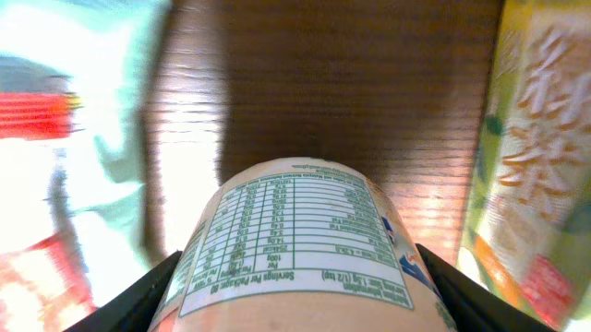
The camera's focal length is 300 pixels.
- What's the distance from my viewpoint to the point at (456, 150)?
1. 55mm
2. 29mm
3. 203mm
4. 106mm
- 4. 106mm
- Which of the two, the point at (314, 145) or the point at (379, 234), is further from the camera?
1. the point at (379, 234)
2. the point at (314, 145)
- 2. the point at (314, 145)
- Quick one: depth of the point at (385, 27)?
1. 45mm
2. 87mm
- 2. 87mm
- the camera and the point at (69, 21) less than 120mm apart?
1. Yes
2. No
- 1. Yes
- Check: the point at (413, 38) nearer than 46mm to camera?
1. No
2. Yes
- 1. No
